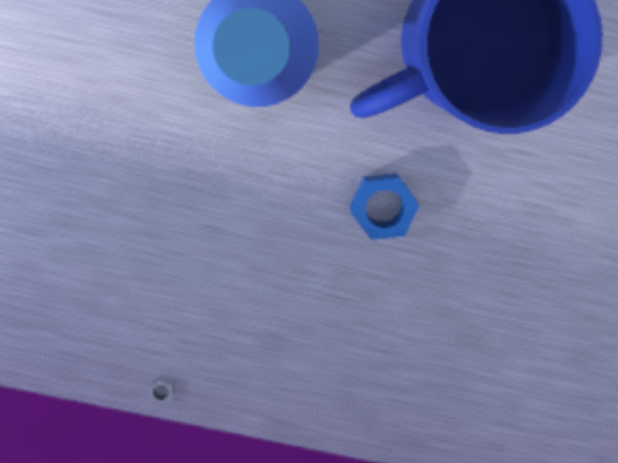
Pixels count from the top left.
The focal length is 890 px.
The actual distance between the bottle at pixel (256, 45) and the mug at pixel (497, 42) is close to 17.3 centimeters.
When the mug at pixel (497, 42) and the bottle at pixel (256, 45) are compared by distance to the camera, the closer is the bottle.
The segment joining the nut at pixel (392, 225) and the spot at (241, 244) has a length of 8.5 centimeters.
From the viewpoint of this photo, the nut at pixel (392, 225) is 48.0 centimeters away.
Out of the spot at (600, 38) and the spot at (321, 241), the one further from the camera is the spot at (321, 241).
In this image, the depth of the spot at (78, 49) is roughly 47.3 centimeters.
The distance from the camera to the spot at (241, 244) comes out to 49.7 centimeters.
